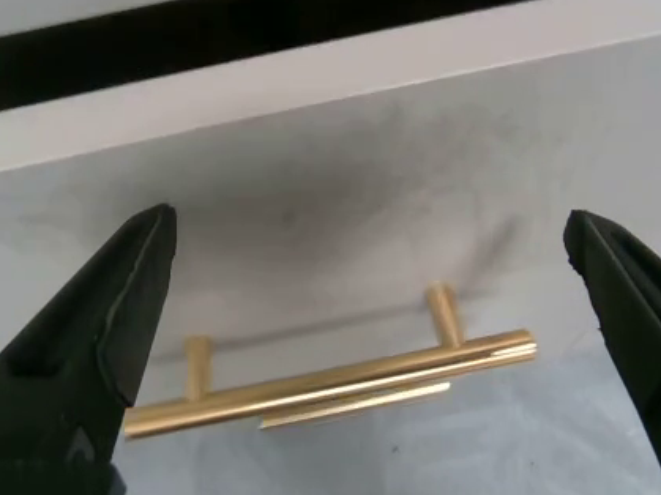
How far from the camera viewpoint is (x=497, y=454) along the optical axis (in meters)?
0.564

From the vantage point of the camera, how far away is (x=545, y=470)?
21.61 inches

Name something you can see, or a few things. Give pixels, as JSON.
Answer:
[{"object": "handle", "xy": [332, 382]}]

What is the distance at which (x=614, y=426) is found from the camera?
555mm

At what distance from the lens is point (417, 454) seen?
58.0 cm

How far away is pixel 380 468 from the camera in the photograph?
1.902ft

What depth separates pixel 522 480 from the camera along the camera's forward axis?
549 mm

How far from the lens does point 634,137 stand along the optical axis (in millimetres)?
160
